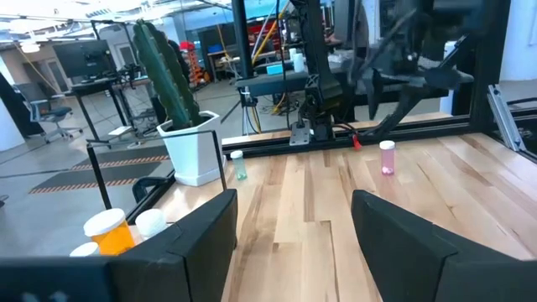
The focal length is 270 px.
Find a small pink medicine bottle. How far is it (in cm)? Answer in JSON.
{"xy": [387, 145], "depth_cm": 51.3}
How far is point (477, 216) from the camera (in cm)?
38.1
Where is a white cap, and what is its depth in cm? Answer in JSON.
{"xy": [106, 221], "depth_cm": 32.8}
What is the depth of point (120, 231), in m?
0.328
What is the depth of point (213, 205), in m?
0.089
